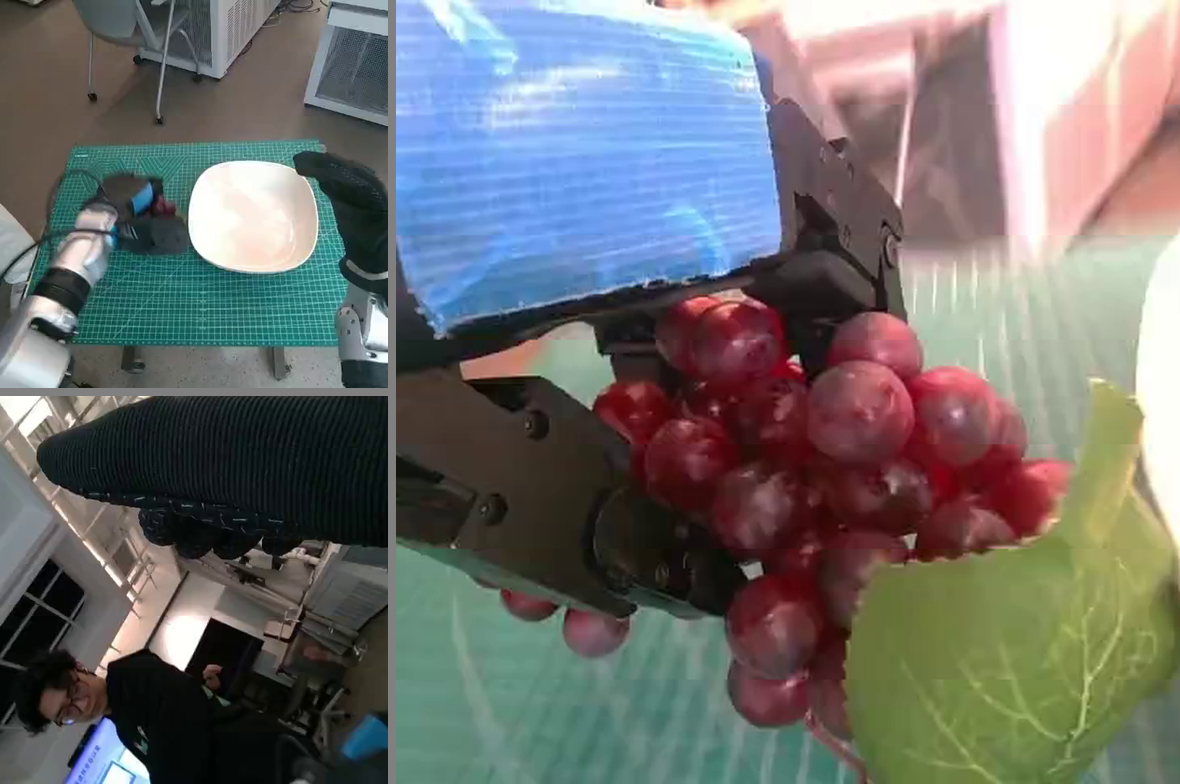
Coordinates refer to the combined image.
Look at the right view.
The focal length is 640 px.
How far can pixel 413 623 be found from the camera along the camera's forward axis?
0.24m

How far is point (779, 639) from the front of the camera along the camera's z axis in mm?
98

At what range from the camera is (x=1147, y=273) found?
0.31 m

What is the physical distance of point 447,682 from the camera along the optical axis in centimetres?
21.2

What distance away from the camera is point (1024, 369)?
10.62 inches

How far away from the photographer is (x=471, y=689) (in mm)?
206

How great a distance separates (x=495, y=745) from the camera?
187 millimetres

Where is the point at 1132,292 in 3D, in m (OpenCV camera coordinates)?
(0.160, -0.046, 0.296)

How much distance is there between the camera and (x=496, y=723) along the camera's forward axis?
0.634ft

